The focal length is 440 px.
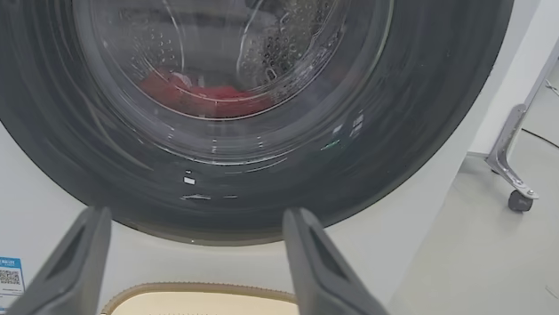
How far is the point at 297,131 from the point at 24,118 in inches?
10.54

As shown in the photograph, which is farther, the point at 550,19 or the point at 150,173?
the point at 550,19

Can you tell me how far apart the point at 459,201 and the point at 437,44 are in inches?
33.75

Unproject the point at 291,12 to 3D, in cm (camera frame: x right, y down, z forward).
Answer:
(1.0, -14.5, 45.0)

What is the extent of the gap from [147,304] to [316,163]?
0.259m

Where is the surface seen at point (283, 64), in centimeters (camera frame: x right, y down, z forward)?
(0.3, -10.0, 48.1)

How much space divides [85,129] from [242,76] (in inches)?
7.24

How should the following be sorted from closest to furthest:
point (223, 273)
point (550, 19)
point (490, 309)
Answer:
point (223, 273) < point (490, 309) < point (550, 19)

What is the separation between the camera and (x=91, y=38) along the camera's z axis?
1.285 ft

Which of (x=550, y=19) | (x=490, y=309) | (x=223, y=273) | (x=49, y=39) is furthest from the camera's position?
(x=550, y=19)

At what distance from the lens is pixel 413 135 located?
433mm

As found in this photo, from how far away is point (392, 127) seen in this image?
17.06 inches

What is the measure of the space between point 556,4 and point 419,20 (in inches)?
33.69

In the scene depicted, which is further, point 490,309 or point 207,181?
point 490,309

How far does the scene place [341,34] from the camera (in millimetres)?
450

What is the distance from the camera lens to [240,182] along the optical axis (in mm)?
442

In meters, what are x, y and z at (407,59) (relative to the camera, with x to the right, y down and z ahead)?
(0.112, -0.087, 0.414)

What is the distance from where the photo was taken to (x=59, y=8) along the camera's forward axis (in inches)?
14.36

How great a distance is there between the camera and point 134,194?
41.5cm

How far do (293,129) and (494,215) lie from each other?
2.858 feet

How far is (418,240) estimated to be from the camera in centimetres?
57.1

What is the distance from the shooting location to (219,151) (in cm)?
46.5

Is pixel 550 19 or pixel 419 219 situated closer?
pixel 419 219
